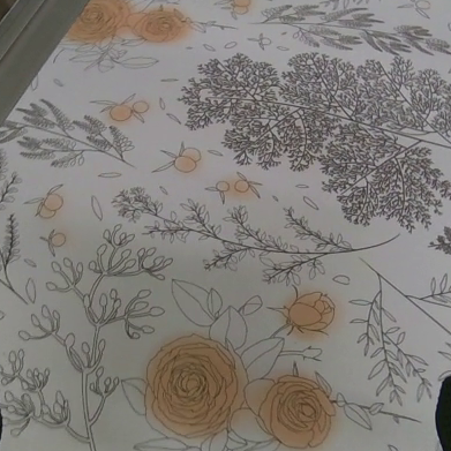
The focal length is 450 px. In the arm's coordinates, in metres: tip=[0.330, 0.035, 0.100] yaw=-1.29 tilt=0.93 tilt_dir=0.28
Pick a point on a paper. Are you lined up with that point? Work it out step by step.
Paper: at (269, 205)
Where the gripper would land, going straight down: (219, 430)
Error right in the image ≈ 0.026 m
Error up in the image ≈ 0.097 m
Image right, in the arm's axes = (cos(yaw), sin(yaw)) = (cos(-1.29), sin(-1.29)) = (0.277, -0.961)
Image up, in the arm's axes = (-sin(yaw), cos(yaw)) = (0.961, 0.277)
Move = error right × image right + error up × image up = 0.026 × (0.277, -0.961) + 0.097 × (0.961, 0.277) = (0.100, 0.002) m
New position = tip + move = (0.330, 0.035) + (0.100, 0.002) = (0.430, 0.037) m
Length of the move = √(0.100² + 0.002²) = 0.100 m
Lined up (within 0.02 m)? 0.100 ≥ 0.02, so no
